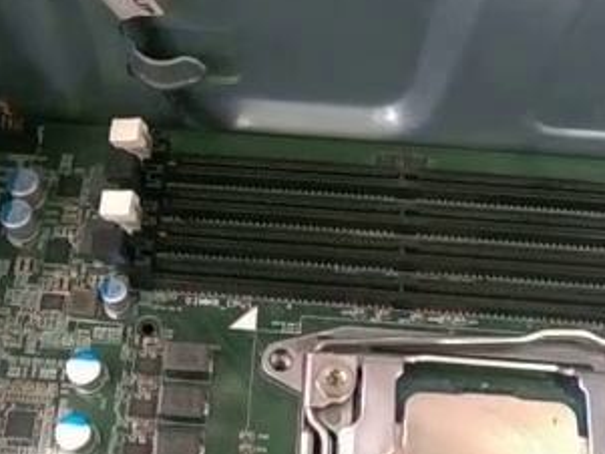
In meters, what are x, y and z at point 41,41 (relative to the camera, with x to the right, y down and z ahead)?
(-0.061, -0.043, 0.187)

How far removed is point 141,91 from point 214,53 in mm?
22

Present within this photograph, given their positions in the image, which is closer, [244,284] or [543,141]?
[244,284]

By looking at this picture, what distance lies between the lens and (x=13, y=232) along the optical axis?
0.189 m

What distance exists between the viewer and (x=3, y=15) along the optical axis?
0.587 feet

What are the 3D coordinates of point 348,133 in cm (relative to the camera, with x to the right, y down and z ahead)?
(1.2, -2.4, 21.7)

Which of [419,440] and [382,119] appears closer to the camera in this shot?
[419,440]

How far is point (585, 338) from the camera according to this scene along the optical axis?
19.0 centimetres

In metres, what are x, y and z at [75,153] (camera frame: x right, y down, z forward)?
(-0.060, -0.019, 0.208)

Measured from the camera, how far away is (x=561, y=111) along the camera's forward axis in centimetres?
20.5

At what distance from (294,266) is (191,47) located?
5.8 cm

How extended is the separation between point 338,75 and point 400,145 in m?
0.026

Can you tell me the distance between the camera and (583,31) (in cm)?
18.0

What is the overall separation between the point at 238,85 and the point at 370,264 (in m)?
0.057

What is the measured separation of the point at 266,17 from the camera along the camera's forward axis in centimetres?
18.4

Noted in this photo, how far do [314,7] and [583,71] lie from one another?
0.064 m

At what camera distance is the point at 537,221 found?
205mm

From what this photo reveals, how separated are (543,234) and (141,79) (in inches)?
4.17

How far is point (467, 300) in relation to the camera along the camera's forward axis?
193 millimetres

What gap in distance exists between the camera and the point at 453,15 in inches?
7.07
